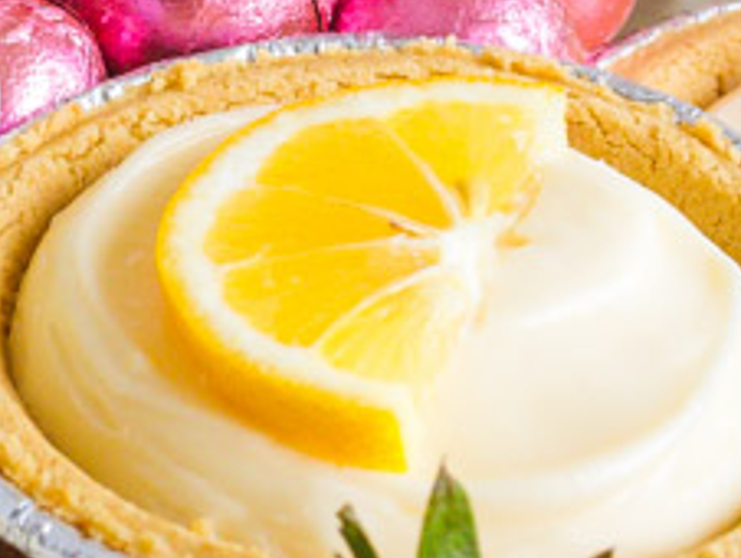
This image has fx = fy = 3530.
how wide is the lemon slice @ 352,254, more than 22 millimetres?
Answer: yes
From where this photo was taken, how far away is the lemon slice @ 352,254?
Answer: 339 millimetres
